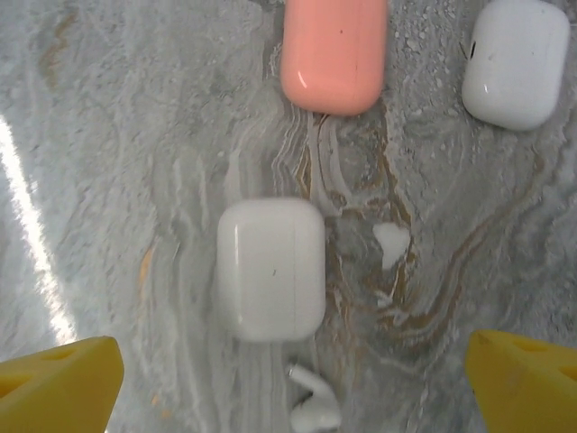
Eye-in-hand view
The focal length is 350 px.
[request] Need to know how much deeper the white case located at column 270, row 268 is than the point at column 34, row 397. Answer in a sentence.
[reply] The additional distance from the camera to the white case located at column 270, row 268, beyond the point at column 34, row 397, is 7.4 cm.
